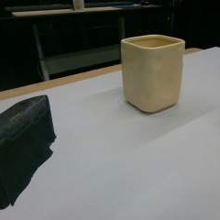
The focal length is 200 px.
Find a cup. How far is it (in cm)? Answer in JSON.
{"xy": [152, 71], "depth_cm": 29.0}
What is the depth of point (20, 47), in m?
1.450
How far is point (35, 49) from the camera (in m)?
1.510
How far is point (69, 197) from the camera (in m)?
0.199
